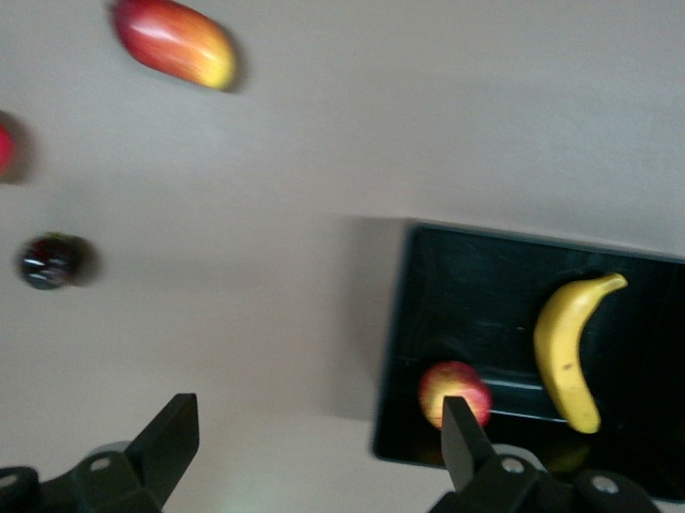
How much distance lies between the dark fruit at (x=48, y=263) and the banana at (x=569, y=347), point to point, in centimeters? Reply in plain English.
Close to 56.3 cm.
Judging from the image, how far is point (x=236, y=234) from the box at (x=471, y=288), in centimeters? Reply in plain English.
Somewhere around 27.2 cm.
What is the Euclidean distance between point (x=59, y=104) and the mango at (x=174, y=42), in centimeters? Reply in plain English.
I'd say 17.2 cm.
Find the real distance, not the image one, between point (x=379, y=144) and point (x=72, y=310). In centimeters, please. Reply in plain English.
Approximately 41.8 cm.
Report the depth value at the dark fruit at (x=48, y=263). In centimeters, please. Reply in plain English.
That's 43.9 cm.
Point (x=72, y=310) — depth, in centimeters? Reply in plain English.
50.2 cm.
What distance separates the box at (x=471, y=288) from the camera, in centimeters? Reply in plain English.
That's 46.7 cm.
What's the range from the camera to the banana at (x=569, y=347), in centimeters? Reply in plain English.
Roughly 44.0 cm.
